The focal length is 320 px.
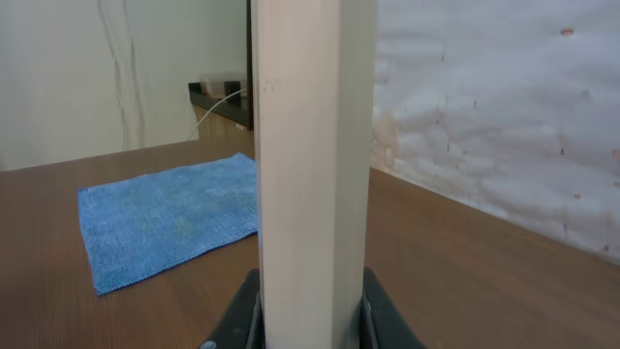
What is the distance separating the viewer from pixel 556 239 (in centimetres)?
40.1

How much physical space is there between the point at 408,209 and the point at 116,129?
56.29 inches

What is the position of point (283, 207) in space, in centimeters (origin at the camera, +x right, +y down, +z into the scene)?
(-0.5, 0.7, 7.0)

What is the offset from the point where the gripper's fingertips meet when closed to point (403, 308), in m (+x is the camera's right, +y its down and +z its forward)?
(0.091, 0.096, 0.202)

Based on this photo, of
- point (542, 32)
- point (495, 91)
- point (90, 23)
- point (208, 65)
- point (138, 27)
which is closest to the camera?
point (542, 32)

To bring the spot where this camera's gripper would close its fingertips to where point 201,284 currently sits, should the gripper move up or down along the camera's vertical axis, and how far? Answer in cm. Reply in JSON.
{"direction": "down", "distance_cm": 8.3}

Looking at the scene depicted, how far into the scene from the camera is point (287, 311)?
0.073 meters

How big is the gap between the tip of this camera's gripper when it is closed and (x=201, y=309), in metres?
0.244

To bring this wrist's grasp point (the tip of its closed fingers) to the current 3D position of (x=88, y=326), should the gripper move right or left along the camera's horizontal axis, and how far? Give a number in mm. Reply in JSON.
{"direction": "left", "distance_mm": 197}

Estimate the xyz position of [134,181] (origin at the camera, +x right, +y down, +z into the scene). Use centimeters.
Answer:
(-31.2, 1.1, 56.6)

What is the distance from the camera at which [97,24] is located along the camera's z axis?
128.2cm

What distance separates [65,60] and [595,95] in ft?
5.303

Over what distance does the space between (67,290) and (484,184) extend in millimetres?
537

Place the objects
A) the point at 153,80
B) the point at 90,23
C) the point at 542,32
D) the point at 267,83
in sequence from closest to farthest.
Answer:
the point at 267,83
the point at 542,32
the point at 90,23
the point at 153,80

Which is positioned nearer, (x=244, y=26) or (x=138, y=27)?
(x=138, y=27)

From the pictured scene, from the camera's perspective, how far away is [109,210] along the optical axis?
46.9cm

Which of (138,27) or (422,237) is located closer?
(422,237)

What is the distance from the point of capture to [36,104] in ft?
4.061

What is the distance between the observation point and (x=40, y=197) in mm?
516

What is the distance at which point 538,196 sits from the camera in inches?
16.24

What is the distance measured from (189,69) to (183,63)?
38 millimetres

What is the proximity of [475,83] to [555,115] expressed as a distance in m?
0.110

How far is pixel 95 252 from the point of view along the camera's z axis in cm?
37.6

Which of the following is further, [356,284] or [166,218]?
[166,218]

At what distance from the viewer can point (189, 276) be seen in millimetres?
342

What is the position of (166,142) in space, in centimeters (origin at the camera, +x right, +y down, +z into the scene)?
(-71.1, -16.5, 158.3)
